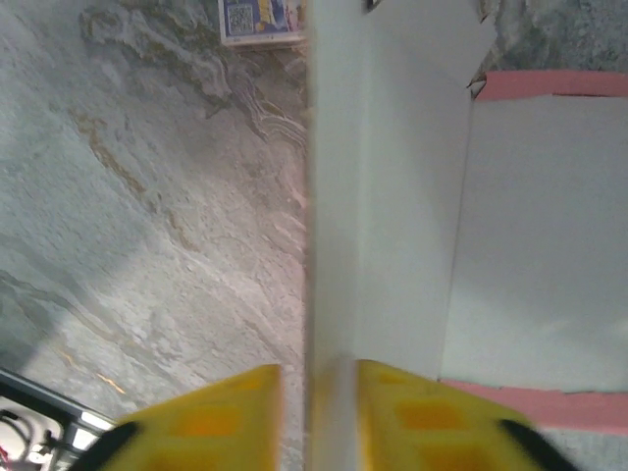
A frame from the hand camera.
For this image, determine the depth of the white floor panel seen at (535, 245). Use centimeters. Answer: 23.9cm
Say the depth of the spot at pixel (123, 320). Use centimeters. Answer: 28.5cm
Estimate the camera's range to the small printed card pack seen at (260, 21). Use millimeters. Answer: 209mm
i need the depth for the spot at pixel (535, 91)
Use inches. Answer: 8.6in
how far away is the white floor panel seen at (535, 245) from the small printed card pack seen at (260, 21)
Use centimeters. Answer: 21.1cm
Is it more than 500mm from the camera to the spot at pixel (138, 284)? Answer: no
